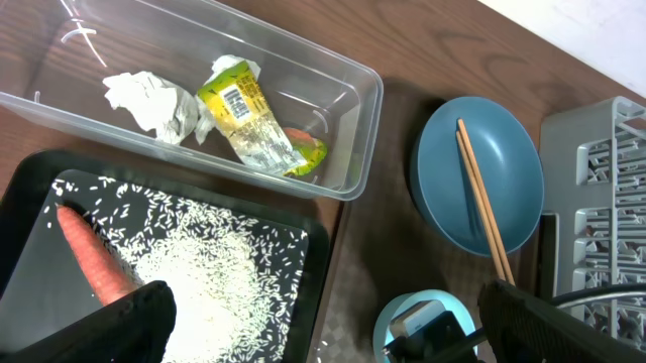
The camera depth at the black tray at column 45, row 164 is 29.2 cm.
Along where the gripper points, the separation between its tips and the blue plate at column 501, row 141 is 36.7 cm.
The remaining forward travel before the fingers are even with the carrot at column 111, row 283 is 14.0 cm.
